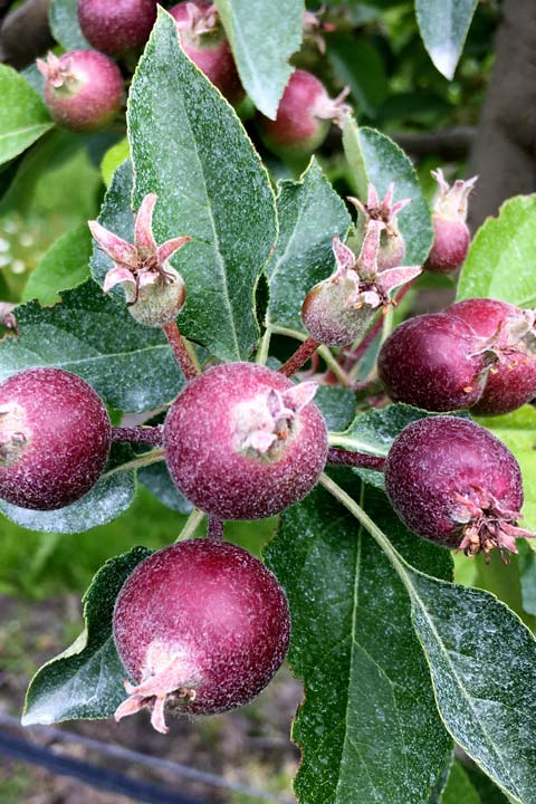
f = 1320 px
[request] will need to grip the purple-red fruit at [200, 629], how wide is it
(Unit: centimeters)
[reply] 2.6cm
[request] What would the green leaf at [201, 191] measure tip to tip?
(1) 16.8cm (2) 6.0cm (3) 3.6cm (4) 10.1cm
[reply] (2)
